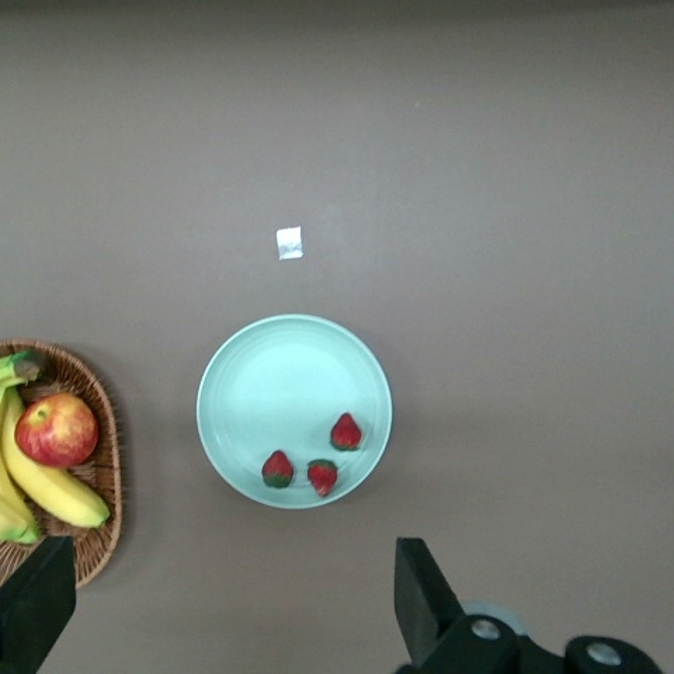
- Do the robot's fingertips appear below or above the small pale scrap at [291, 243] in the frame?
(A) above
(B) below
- B
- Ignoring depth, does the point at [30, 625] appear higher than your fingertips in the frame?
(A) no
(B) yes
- A
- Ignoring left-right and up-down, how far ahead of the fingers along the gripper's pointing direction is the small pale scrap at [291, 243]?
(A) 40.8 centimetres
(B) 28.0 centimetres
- A
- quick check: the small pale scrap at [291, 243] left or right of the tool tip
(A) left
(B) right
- B
